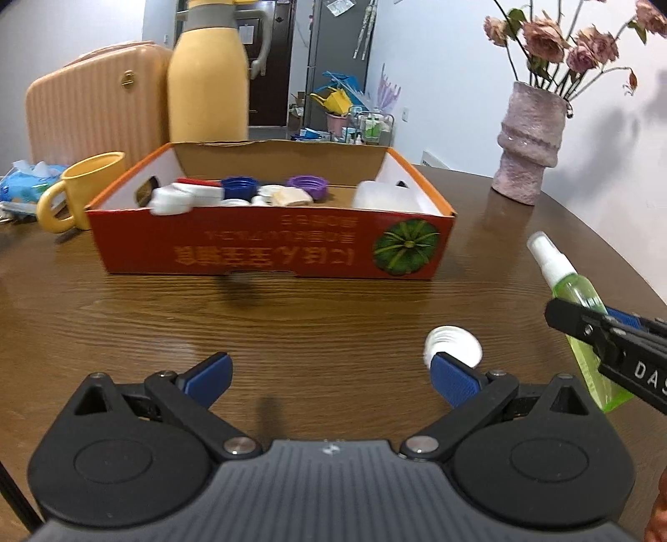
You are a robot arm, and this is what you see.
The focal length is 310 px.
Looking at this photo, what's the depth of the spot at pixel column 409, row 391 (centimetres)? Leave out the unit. 19
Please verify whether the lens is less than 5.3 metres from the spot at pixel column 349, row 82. yep
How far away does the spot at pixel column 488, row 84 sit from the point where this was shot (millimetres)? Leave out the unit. 877
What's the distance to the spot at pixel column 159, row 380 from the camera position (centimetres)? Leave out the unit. 8
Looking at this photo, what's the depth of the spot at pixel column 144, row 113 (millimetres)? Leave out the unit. 374
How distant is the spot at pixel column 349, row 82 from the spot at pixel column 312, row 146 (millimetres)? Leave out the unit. 2275
